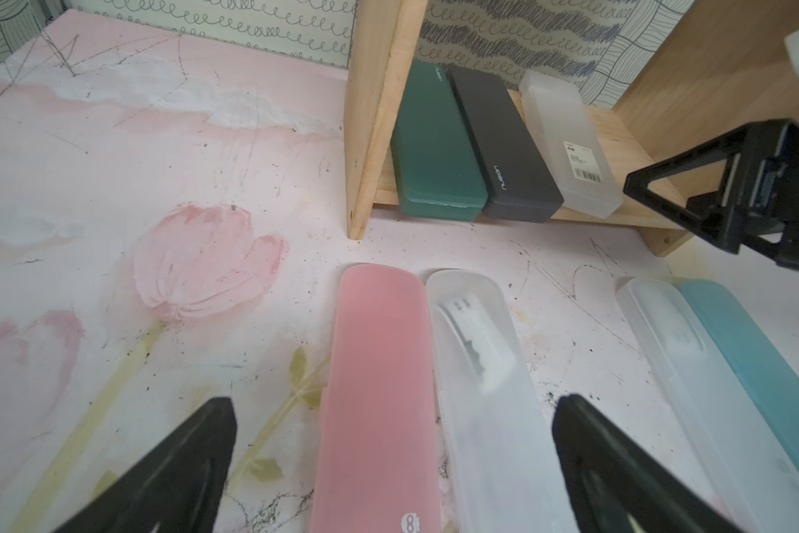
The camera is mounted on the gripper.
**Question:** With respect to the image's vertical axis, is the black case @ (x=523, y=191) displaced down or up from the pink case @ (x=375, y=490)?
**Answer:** up

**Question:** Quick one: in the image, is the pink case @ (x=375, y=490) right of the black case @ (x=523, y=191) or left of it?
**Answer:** left

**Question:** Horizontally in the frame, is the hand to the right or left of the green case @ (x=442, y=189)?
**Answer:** left

